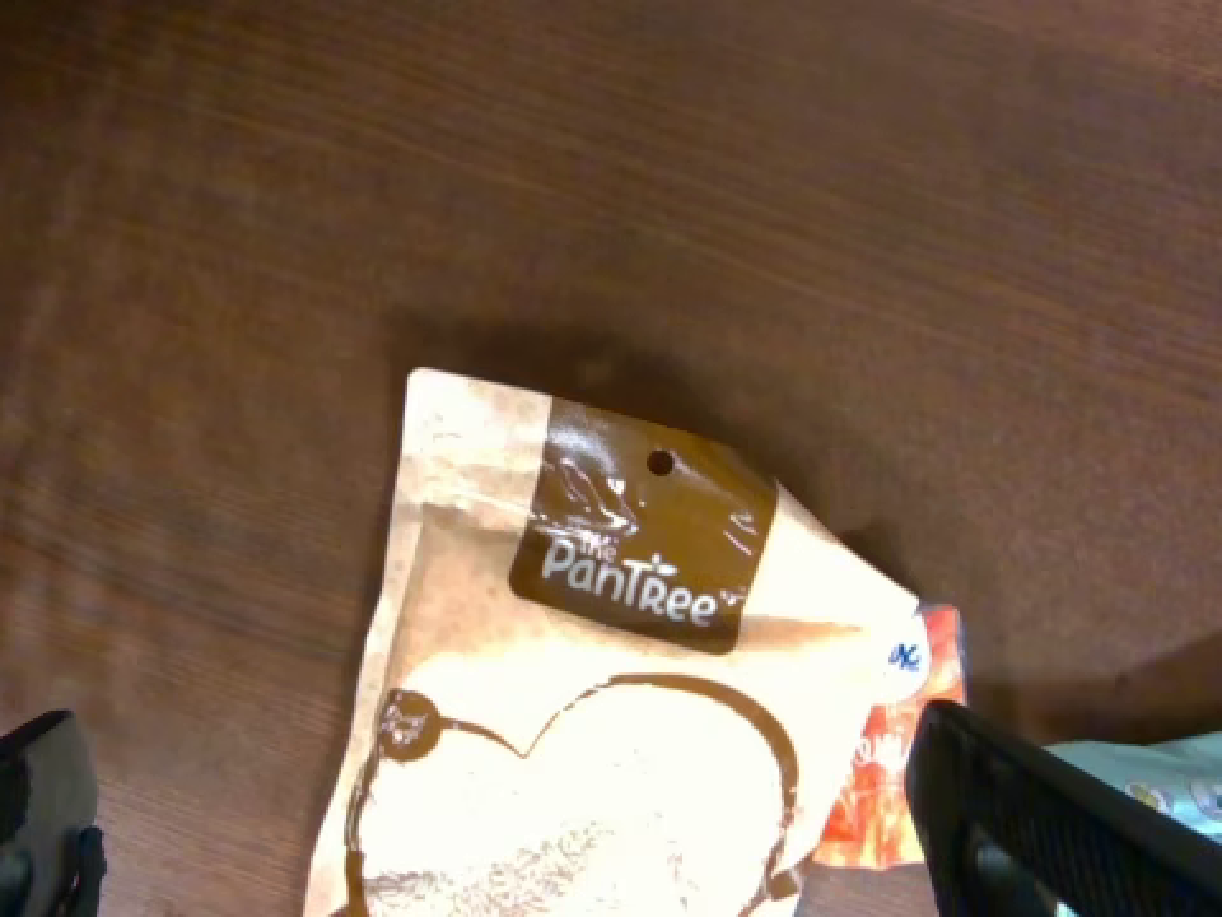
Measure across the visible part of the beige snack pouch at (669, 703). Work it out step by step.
Physical size: about 15.1 cm
Opposite edges: (367, 642), (856, 741)
Size in pixels = sqrt((856 - 367)^2 + (741 - 642)^2) = 499 px
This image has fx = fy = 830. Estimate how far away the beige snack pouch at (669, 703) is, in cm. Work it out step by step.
Depth = focal length * physical size / size in pixels = 830 * 15.1 / 499 = 25.1 cm
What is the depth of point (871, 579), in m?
0.234
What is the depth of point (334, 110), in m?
0.278
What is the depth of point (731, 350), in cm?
27.2
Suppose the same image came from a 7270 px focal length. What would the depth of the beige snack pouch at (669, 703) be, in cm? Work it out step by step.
Depth = focal length * physical size / size in pixels = 7270 * 15.1 / 499 = 220.0 cm
